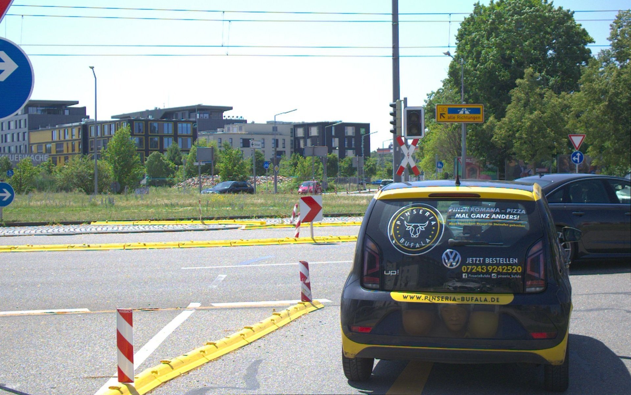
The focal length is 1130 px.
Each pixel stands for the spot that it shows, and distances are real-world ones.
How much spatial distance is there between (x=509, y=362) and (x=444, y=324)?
49cm

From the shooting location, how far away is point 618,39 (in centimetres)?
6934

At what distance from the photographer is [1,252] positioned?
20.1m

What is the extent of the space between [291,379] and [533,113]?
231 ft

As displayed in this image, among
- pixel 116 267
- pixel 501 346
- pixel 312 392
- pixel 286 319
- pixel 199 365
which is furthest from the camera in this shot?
pixel 116 267

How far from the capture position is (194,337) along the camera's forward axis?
34.6 feet

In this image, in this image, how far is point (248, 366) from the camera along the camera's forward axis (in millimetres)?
9018

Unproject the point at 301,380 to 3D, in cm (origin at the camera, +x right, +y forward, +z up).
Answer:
(-9, 845, -139)

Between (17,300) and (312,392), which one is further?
(17,300)

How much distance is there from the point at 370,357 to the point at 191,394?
1.32 metres

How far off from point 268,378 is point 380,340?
4.46ft

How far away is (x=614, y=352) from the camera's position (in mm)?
9922

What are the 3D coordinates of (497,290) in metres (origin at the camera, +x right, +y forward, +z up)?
(1.22, 7.43, -0.63)

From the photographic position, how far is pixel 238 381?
834 centimetres

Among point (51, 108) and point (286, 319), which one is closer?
point (51, 108)

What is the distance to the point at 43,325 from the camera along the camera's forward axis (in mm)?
11343

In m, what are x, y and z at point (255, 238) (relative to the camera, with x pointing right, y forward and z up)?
(-1.22, 23.82, -0.93)

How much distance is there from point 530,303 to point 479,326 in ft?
1.22

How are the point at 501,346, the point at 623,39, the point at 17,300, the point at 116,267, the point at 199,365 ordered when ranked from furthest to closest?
the point at 623,39 → the point at 116,267 → the point at 17,300 → the point at 199,365 → the point at 501,346

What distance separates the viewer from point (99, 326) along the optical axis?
37.2 feet

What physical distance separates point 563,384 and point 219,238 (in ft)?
55.0

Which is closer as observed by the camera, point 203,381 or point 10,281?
point 203,381

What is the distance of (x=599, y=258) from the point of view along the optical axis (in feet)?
56.0
